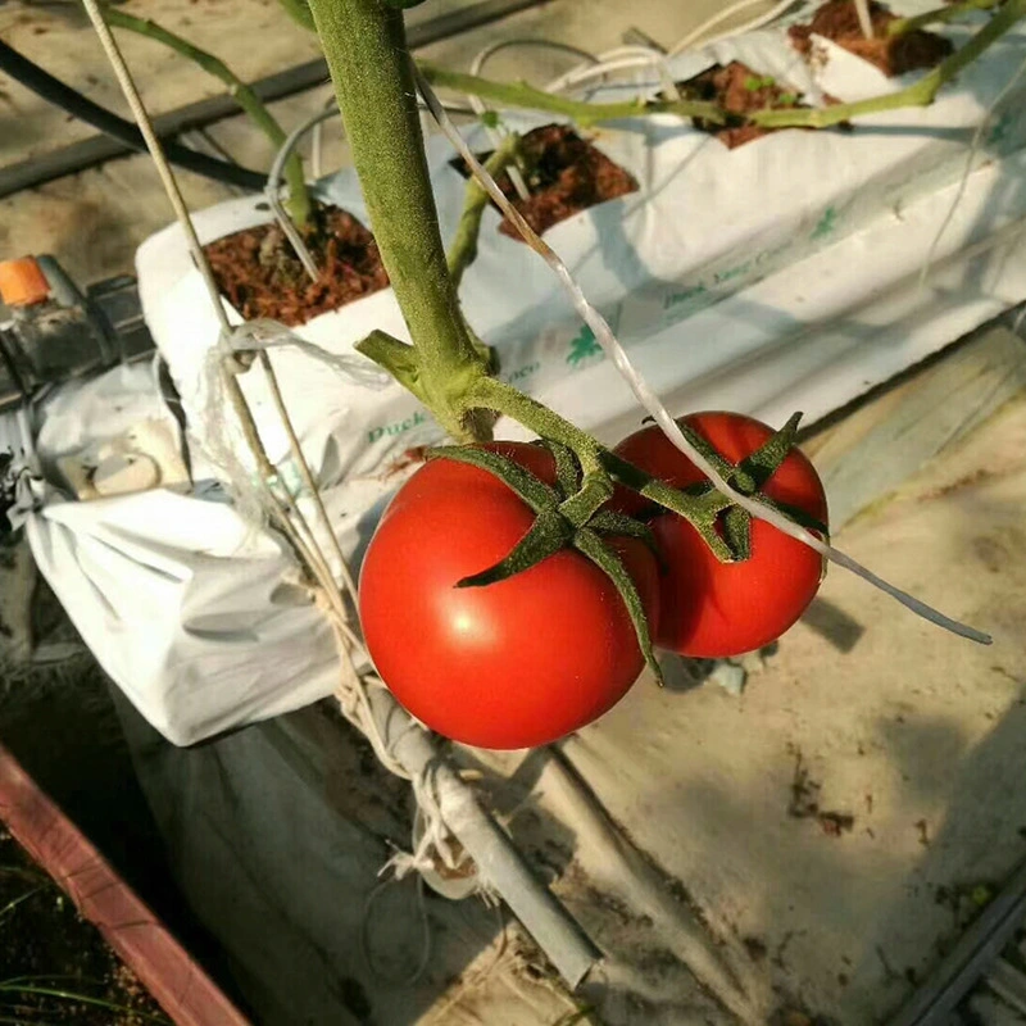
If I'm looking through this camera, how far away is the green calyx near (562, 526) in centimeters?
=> 32.9 cm.
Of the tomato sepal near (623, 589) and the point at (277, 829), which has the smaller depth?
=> The tomato sepal near (623, 589).
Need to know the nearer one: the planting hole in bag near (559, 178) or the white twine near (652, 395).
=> The white twine.
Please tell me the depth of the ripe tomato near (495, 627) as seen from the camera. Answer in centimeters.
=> 33.4 cm.
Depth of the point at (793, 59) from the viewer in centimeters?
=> 77.7 cm.
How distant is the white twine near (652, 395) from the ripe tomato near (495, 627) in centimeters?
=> 6.6 cm.
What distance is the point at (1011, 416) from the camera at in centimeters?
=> 95.6 cm.
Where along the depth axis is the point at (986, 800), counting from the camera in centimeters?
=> 77.7 cm.
